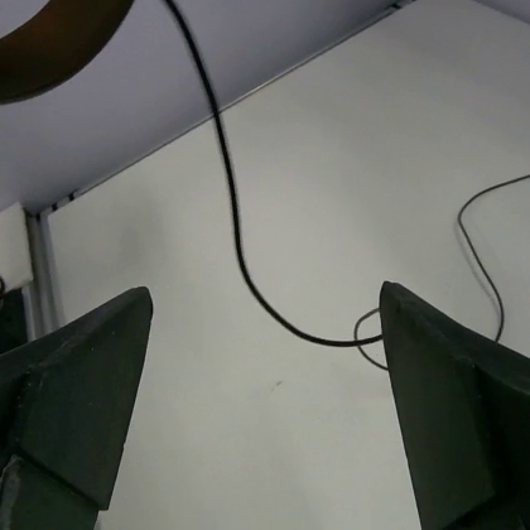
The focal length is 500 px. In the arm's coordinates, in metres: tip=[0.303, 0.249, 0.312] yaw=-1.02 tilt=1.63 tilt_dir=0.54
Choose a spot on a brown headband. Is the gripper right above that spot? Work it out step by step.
Brown headband: at (9, 70)
Where the gripper would land: (393, 526)
Offset right in the image ≈ -0.100 m
Offset up in the image ≈ 0.103 m
Image right, in the arm's axes = (cos(yaw), sin(yaw)) = (cos(-1.02), sin(-1.02)) = (0.523, -0.852)
Image up, in the arm's axes = (-sin(yaw), cos(yaw)) = (0.852, 0.523)
Move = offset right × image right + offset up × image up = -0.100 × (0.523, -0.852) + 0.103 × (0.852, 0.523) = (0.035, 0.139) m
Target = tip + move = (0.303, 0.249) + (0.035, 0.139) = (0.338, 0.388) m
Length of the move = √(0.035² + 0.139²) = 0.143 m
Lined up (within 0.02 m)? 0.143 ≥ 0.02, so no
